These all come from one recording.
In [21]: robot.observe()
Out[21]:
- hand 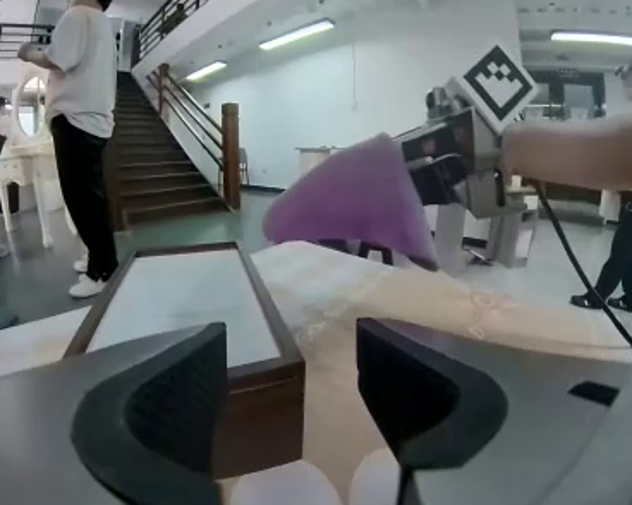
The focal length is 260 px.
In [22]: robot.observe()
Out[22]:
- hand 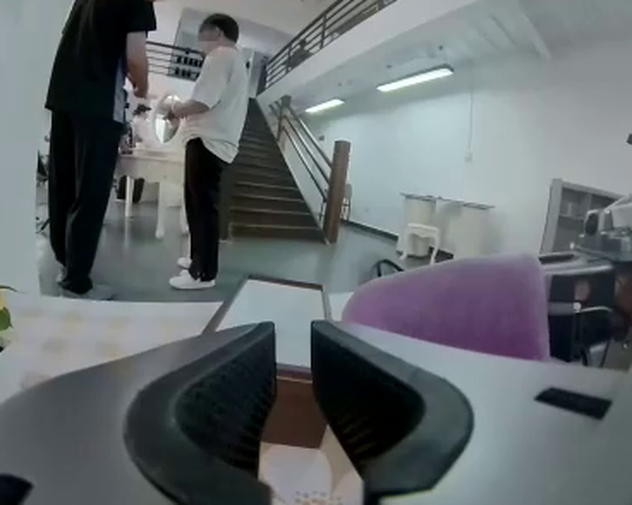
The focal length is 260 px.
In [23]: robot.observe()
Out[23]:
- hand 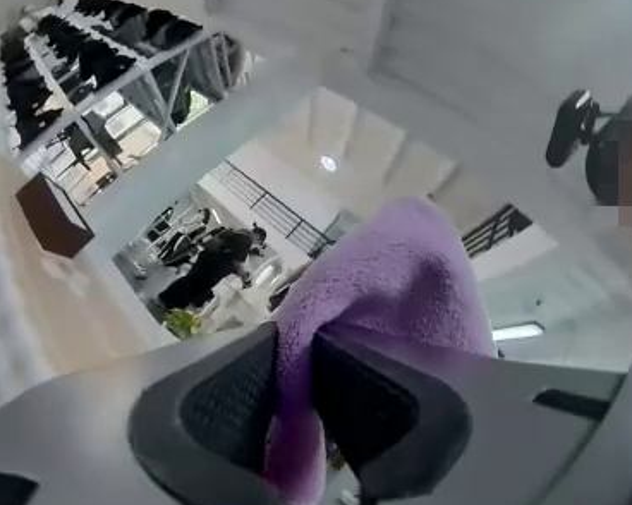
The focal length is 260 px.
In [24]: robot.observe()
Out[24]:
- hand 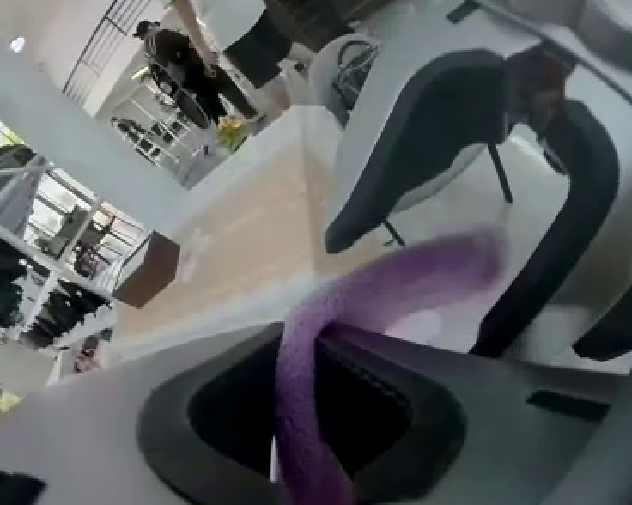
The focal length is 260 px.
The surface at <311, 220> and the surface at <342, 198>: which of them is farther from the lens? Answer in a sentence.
Of the surface at <311, 220> and the surface at <342, 198>, the one with the larger depth is the surface at <311, 220>.
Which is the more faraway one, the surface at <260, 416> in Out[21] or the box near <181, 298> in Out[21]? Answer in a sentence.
Of the surface at <260, 416> in Out[21] and the box near <181, 298> in Out[21], the one with the larger depth is the box near <181, 298> in Out[21].
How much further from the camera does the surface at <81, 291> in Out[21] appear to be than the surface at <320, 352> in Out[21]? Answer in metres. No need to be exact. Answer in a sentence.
The front-to-back separation from the surface at <320, 352> in Out[21] back to the surface at <81, 291> in Out[21] is 0.7 m.
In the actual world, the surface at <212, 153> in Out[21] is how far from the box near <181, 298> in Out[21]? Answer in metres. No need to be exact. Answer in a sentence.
The distance separating the surface at <212, 153> in Out[21] and the box near <181, 298> in Out[21] is roughly 3.3 m.
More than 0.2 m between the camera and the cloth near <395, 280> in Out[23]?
No
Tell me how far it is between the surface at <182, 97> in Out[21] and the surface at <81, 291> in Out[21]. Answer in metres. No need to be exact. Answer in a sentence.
The estimated distance from the surface at <81, 291> in Out[21] to the surface at <182, 97> in Out[21] is 3.5 m.
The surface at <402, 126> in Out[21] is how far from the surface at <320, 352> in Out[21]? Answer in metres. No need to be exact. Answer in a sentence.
The vector from the surface at <320, 352> in Out[21] to the surface at <402, 126> in Out[21] has a length of 3.1 m.
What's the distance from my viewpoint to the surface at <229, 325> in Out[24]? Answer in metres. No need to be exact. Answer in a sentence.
Measured from the camera, the surface at <229, 325> in Out[24] is 0.5 m away.
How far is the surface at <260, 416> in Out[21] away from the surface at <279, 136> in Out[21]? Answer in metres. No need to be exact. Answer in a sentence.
The segment joining the surface at <260, 416> in Out[21] and the surface at <279, 136> in Out[21] has a length of 4.1 m.
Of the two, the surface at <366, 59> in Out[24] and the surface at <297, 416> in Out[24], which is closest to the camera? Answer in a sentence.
The surface at <366, 59> in Out[24] and the surface at <297, 416> in Out[24] differ in depth, and the closer of them is the surface at <297, 416> in Out[24].
